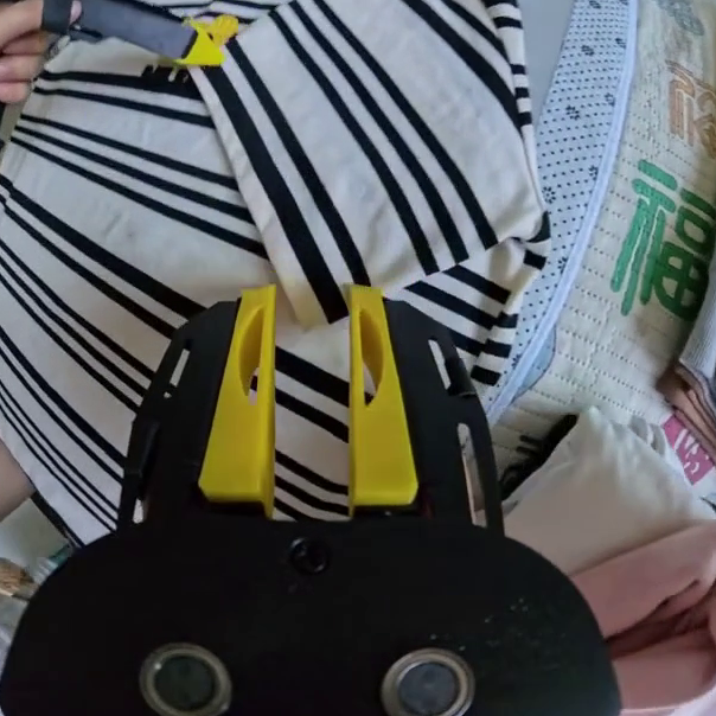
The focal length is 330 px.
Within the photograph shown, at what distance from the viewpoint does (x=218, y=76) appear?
27.8 centimetres

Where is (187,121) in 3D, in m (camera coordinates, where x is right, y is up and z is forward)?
(-0.199, 0.279, 0.297)

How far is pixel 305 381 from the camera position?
322 millimetres

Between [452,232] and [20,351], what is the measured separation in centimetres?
67.8

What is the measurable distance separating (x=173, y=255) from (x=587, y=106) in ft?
1.577

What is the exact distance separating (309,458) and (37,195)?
0.606 meters

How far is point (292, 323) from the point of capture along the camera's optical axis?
0.316m

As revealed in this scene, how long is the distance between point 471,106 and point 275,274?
0.257m

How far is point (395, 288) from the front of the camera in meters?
0.294

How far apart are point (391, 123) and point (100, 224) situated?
389mm

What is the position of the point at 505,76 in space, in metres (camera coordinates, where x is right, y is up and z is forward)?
(0.158, 0.266, 0.238)

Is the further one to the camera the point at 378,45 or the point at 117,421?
the point at 117,421

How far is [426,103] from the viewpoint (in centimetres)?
26.0

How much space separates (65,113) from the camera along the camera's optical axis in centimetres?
31.5

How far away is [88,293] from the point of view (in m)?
0.348

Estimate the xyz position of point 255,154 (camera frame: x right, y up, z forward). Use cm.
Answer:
(-10.4, 21.1, 29.4)

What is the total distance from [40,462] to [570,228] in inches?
32.59

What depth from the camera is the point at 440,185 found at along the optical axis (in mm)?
273

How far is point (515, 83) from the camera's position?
23.8 cm
